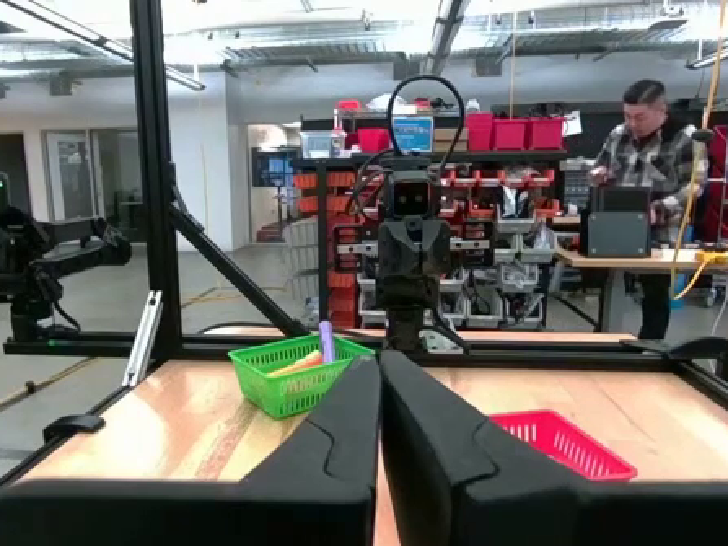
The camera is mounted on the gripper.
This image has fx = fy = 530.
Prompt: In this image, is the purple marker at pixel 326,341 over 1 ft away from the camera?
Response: yes

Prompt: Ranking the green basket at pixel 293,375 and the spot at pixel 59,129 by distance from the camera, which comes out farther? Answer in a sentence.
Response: Depth comparison of the green basket at pixel 293,375 and the spot at pixel 59,129: the farther is the spot at pixel 59,129.

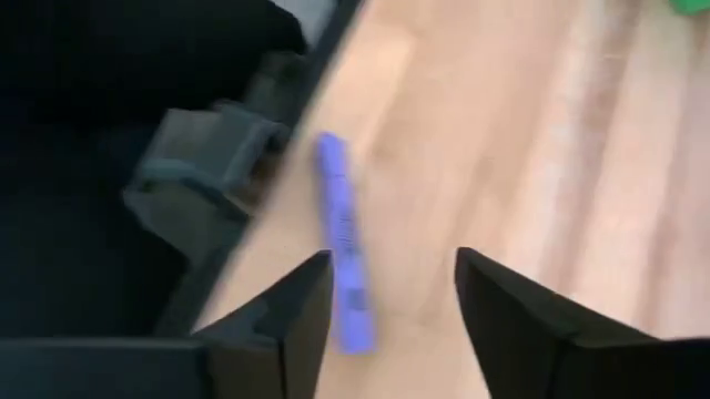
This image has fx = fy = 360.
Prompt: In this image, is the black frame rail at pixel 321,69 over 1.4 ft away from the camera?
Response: no

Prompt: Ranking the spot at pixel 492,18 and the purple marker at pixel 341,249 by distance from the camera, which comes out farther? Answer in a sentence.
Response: Depth comparison of the spot at pixel 492,18 and the purple marker at pixel 341,249: the farther is the spot at pixel 492,18.

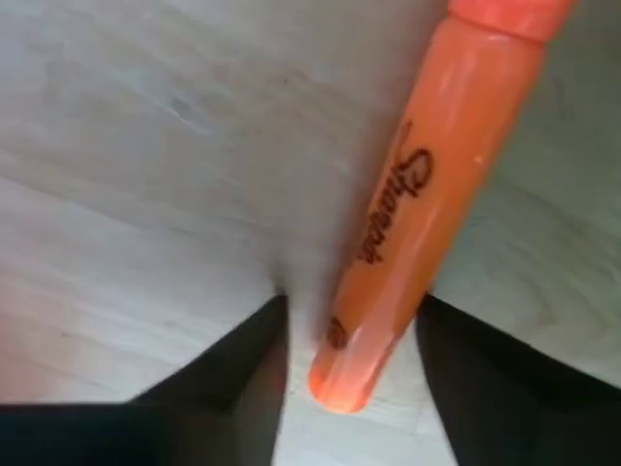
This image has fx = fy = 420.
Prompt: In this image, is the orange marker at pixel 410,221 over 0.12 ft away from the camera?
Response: yes

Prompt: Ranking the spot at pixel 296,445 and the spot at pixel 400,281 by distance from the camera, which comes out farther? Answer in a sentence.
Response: Depth comparison of the spot at pixel 296,445 and the spot at pixel 400,281: the farther is the spot at pixel 296,445.

